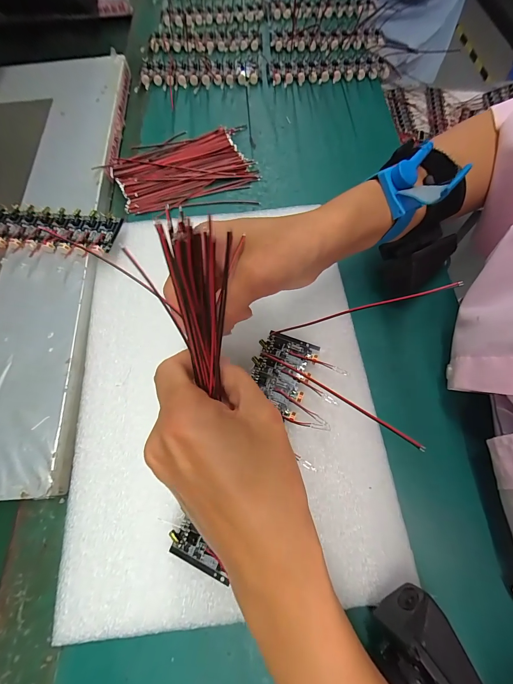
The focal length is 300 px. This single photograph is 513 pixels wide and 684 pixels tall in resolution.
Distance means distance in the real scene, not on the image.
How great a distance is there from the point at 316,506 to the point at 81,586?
0.501ft

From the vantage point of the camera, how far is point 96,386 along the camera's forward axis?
229mm

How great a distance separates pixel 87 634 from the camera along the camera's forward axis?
17.3 cm

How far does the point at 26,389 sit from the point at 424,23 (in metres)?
1.122

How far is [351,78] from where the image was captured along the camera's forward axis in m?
0.393

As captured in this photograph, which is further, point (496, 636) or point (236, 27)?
point (236, 27)

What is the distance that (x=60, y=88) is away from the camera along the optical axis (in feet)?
1.188

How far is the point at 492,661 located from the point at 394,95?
3.218ft

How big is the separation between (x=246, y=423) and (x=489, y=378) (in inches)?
6.26

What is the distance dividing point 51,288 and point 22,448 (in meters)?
0.133

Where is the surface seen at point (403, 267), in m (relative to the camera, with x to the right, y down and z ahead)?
(0.115, -0.058, 0.231)

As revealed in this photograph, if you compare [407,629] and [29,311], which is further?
[29,311]

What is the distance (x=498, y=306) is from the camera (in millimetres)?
190

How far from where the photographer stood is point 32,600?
0.189 metres

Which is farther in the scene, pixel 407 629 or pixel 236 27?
pixel 236 27

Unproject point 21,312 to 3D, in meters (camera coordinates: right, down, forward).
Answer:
(-0.198, -0.025, 0.250)

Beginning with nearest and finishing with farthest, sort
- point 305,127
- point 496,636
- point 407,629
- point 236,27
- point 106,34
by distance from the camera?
point 407,629, point 496,636, point 305,127, point 236,27, point 106,34

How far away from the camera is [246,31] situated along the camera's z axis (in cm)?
44.2

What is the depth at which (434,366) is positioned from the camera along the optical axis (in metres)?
0.241

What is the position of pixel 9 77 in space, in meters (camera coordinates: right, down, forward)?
(-0.310, -0.333, 0.373)

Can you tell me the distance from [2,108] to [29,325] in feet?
1.069

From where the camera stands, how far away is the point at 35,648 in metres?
0.180

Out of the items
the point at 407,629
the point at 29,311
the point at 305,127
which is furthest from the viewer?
the point at 305,127
